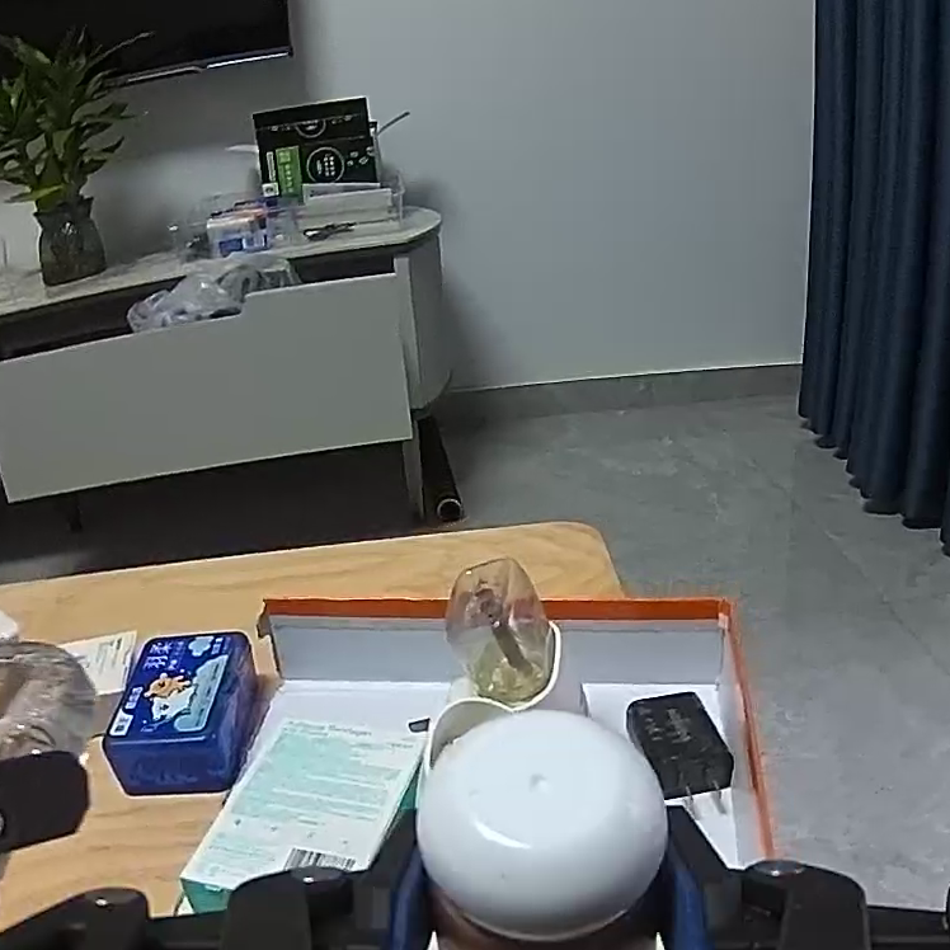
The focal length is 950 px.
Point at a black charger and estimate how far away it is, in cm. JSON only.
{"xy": [680, 743], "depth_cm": 39.4}
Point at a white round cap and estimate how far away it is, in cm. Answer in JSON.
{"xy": [542, 826], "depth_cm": 10.3}
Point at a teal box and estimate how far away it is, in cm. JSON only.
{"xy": [311, 807], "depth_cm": 35.6}
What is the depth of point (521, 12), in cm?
137.6
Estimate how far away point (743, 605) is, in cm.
123.8
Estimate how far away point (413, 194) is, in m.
1.54
